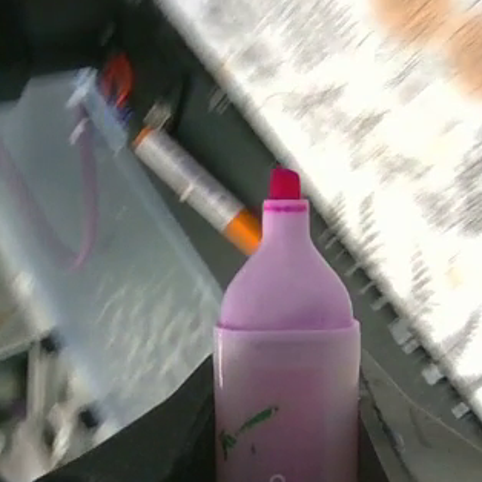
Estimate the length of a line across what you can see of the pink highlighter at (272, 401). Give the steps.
Actual size ≈ 2.3 cm
Edges: (215, 402), (358, 401)
Size in pixels = √((358 - 215)² + (402 - 401)²) = 143 px
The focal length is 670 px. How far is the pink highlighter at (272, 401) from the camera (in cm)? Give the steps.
Depth = focal length × actual size / size in pixels = 670 × 2.3 / 143 = 10.8 cm
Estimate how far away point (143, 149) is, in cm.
44.2
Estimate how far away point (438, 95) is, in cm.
25.9
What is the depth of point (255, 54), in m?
0.338
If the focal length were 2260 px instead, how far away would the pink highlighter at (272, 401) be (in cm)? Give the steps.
Depth = focal length × actual size / size in pixels = 2260 × 2.3 / 143 = 36.3 cm
